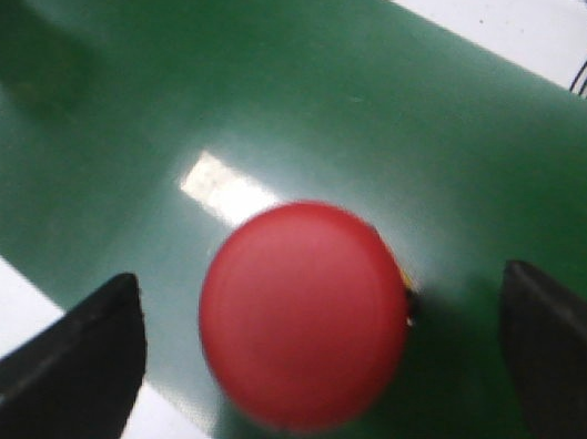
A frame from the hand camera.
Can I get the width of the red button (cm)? 3.9
